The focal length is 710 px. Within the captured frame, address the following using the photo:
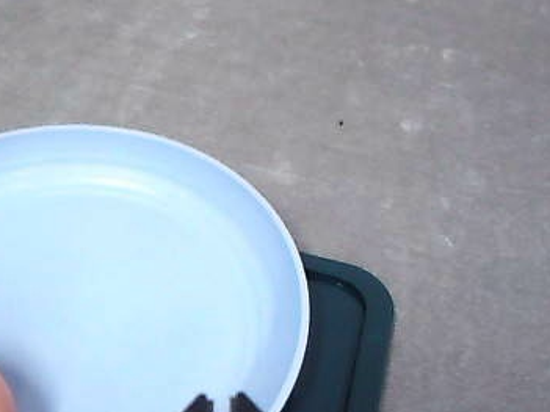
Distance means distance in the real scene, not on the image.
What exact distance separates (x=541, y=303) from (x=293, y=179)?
134 millimetres

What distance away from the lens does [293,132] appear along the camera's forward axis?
0.408m

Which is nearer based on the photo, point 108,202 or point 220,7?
point 108,202

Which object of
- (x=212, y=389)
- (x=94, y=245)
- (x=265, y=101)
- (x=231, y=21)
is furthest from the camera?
(x=231, y=21)

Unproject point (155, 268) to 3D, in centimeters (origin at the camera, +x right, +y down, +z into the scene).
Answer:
(-5.3, 2.8, 31.3)

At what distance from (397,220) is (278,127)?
0.296 feet

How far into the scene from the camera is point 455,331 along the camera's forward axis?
32.1 centimetres

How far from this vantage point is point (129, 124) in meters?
0.398

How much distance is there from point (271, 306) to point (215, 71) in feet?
0.646

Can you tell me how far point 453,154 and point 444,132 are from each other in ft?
0.063

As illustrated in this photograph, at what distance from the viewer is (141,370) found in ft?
0.917

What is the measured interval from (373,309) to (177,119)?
0.164 m

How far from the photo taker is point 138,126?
0.398m

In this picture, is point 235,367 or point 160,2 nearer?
point 235,367

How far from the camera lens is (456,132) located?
0.422m

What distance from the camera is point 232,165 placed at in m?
0.383

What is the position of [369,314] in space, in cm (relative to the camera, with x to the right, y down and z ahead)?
(4.1, 4.8, 31.3)

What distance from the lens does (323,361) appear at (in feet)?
0.972

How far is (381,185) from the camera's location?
38.3cm

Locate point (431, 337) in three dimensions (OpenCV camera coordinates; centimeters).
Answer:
(6.9, 5.8, 31.6)

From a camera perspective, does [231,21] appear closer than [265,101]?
No

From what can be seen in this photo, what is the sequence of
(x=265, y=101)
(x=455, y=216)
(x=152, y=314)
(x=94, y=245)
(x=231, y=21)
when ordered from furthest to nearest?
(x=231, y=21), (x=265, y=101), (x=455, y=216), (x=94, y=245), (x=152, y=314)
